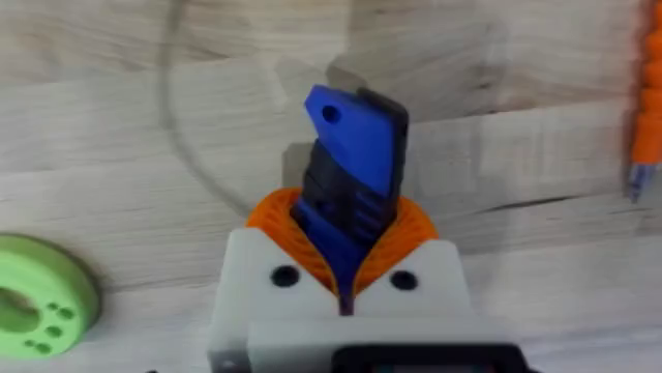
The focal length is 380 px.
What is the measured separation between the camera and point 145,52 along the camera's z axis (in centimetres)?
18.6

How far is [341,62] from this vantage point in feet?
0.622

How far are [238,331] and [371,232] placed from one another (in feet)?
0.232

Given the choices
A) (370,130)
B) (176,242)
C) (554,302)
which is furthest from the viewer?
(554,302)

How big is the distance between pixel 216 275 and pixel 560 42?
0.237 metres

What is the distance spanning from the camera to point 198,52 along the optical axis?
18.6cm

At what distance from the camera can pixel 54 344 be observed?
0.243m

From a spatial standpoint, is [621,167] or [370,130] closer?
[370,130]

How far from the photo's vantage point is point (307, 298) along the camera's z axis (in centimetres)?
12.5

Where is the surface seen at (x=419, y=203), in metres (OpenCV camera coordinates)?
(0.050, 0.013, 0.226)

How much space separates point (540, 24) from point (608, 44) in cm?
3.8

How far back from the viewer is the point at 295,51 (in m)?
0.187

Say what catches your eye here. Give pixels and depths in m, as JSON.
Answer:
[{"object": "green disc", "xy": [30, 305], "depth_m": 0.252}, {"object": "blue screwdriver", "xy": [352, 155], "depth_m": 0.156}]

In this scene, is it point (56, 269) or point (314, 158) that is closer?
point (314, 158)

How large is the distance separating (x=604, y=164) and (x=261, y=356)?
0.216 metres

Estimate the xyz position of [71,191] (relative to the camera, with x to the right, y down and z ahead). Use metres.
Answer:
(-0.153, 0.006, 0.219)

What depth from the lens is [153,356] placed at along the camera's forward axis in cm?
27.7

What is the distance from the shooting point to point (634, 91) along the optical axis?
0.199m
